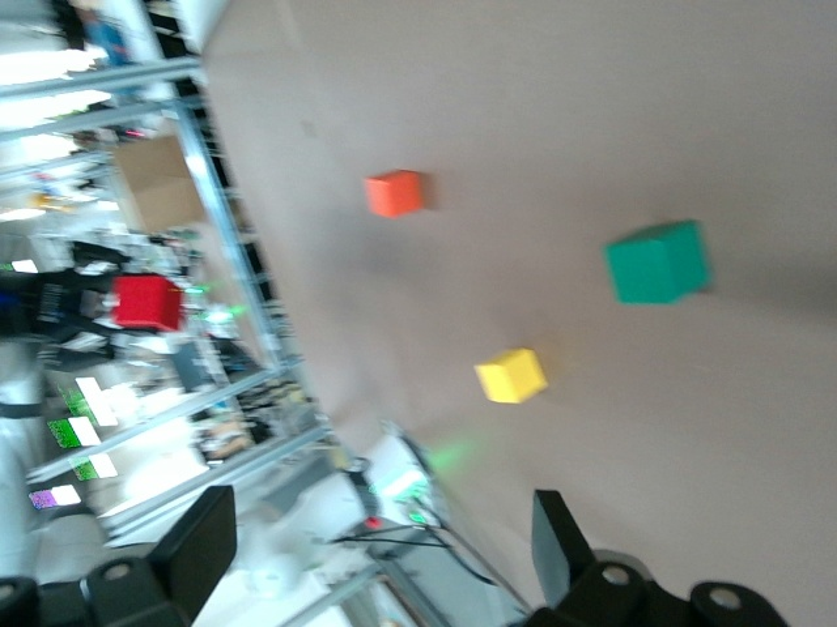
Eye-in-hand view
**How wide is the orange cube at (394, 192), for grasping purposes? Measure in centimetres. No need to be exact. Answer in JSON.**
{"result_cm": 7}

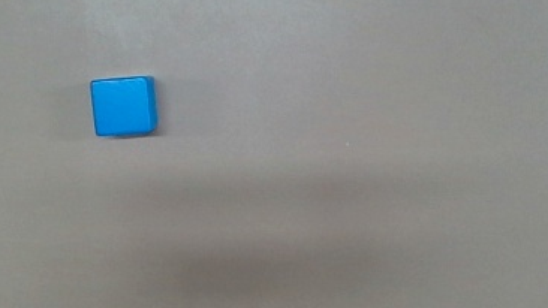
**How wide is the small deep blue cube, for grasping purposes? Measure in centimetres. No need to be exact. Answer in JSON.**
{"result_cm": 5}

